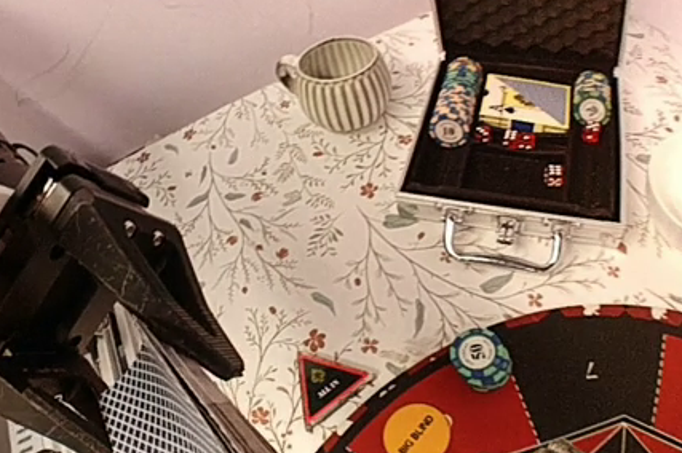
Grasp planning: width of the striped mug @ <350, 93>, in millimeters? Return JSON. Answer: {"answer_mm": 96}
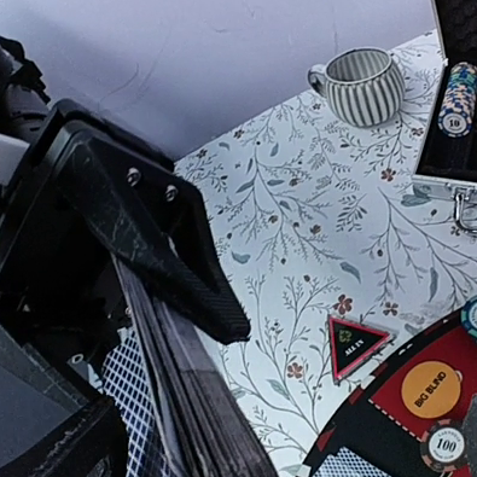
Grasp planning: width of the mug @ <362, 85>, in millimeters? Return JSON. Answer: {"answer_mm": 97}
